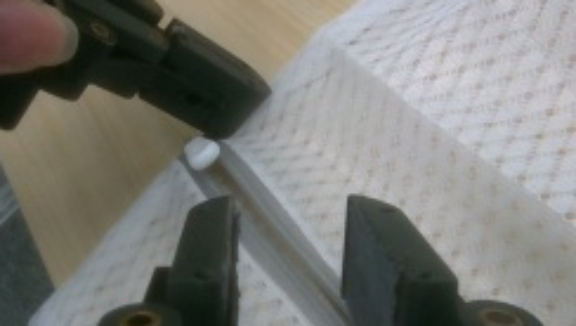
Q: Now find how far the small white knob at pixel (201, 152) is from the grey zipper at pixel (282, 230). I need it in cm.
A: 3.6
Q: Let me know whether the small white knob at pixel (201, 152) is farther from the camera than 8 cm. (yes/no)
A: Yes
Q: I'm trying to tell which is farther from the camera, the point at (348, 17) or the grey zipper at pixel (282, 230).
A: point at (348, 17)
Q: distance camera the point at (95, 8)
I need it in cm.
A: 13.7
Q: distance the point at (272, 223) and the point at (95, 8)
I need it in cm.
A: 8.1
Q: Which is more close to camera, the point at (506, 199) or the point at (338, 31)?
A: point at (506, 199)
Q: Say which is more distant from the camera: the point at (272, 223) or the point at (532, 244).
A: point at (272, 223)
